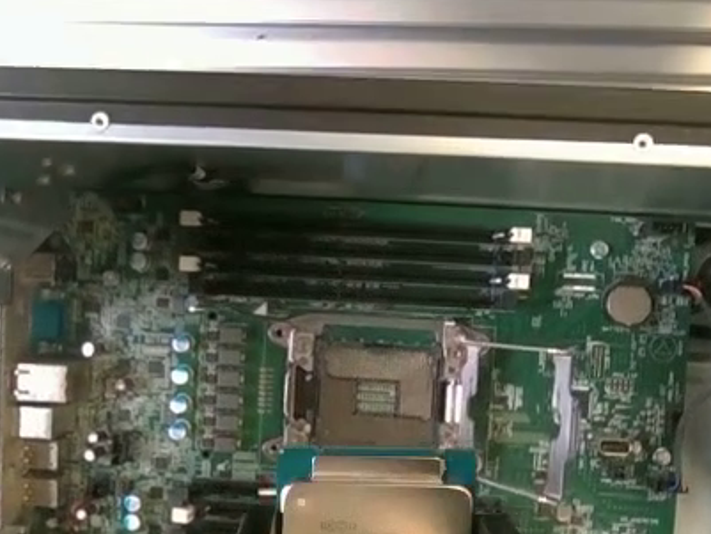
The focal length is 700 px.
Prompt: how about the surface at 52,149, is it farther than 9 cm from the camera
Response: Yes.

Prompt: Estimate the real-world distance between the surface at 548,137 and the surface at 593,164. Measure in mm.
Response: Around 15 mm.

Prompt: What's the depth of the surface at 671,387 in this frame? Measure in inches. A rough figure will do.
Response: Close to 13 in.

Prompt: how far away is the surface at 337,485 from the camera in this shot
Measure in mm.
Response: Looks like 139 mm.

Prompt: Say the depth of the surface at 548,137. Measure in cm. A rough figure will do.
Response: The surface at 548,137 sits about 18 cm away.

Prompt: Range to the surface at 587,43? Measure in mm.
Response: Around 346 mm.

